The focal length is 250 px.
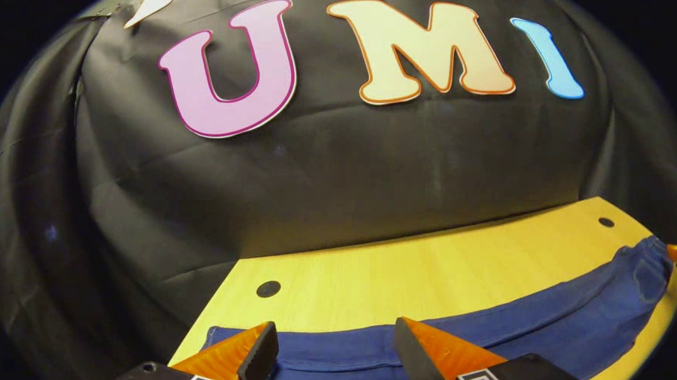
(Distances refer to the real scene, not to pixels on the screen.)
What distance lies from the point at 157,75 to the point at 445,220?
72.8cm

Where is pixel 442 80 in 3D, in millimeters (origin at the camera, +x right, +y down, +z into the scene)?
(188, -236, 381)

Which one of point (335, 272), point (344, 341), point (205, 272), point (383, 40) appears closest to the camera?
point (344, 341)

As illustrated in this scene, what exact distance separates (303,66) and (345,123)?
0.140 m

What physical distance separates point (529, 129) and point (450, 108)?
0.682 feet

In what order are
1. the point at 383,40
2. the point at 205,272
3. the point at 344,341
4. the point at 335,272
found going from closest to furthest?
the point at 344,341, the point at 383,40, the point at 335,272, the point at 205,272

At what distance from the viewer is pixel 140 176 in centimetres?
44.9

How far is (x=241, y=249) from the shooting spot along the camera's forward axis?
551mm

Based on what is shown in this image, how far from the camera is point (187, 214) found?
1.648 feet

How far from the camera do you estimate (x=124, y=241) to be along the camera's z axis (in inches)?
19.37

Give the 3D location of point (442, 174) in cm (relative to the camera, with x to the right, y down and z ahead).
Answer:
(20.3, -4.0, 45.1)

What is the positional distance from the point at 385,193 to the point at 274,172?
21.7cm

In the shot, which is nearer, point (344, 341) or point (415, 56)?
point (344, 341)

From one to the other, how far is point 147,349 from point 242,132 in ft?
2.590

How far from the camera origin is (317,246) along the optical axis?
0.531 metres

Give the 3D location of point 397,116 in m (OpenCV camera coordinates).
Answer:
(0.104, -0.151, 0.409)

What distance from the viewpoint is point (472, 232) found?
471 millimetres

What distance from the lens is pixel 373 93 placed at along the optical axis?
0.394 meters

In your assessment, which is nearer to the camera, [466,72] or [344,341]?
[344,341]

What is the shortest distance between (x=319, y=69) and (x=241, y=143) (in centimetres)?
20.9

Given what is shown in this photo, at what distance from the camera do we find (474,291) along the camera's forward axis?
30.8cm

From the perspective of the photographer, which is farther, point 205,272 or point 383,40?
point 205,272

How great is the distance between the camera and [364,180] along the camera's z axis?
1.504 feet
